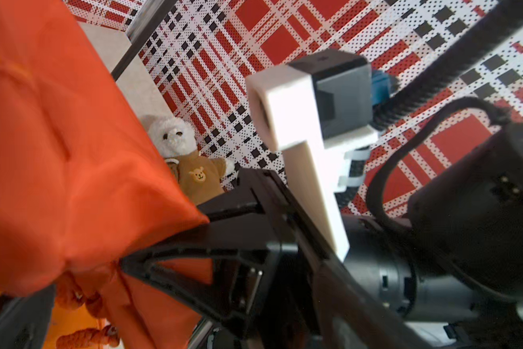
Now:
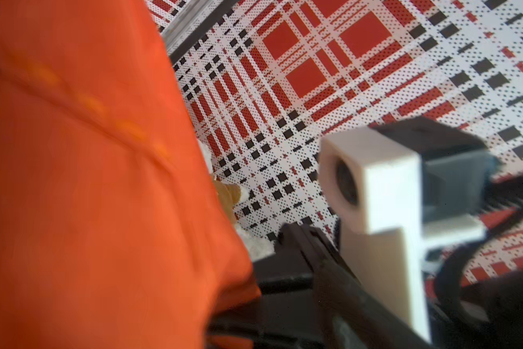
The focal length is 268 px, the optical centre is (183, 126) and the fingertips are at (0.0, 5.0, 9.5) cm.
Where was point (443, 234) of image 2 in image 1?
[343, 143]
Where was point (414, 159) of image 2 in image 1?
[307, 80]
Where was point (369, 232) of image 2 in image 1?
[279, 148]
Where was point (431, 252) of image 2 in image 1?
[349, 167]
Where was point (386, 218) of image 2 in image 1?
[291, 136]
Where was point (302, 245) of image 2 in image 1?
[251, 182]
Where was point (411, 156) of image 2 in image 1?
[304, 78]
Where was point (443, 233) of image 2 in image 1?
[343, 142]
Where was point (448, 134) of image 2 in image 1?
[343, 57]
